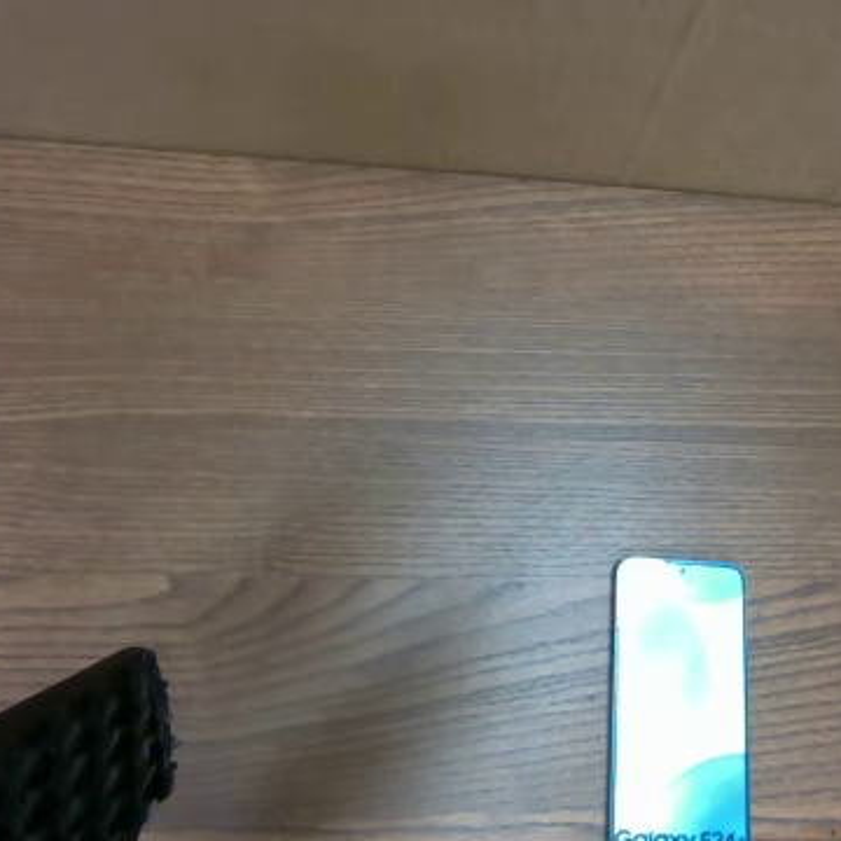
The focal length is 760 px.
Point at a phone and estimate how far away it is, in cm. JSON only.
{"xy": [680, 758], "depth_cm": 40.4}
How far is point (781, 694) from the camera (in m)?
0.429
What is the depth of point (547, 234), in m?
0.484
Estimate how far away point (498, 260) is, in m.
0.475
